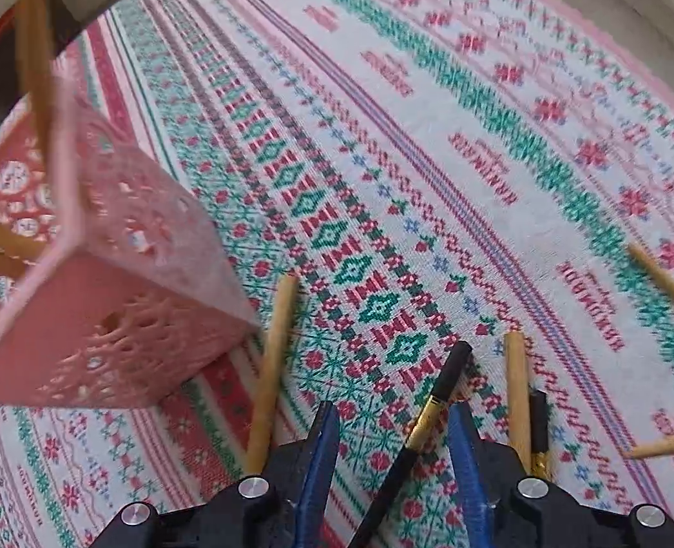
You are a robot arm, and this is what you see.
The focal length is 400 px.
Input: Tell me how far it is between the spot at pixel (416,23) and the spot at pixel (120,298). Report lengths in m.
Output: 0.203
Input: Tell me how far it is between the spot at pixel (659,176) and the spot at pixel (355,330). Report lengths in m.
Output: 0.157
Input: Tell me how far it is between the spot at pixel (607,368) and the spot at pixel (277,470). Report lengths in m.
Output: 0.122
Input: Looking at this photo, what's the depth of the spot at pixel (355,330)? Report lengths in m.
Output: 0.147
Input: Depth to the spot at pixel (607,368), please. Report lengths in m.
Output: 0.120
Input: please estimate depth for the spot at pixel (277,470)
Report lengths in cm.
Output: 8.4
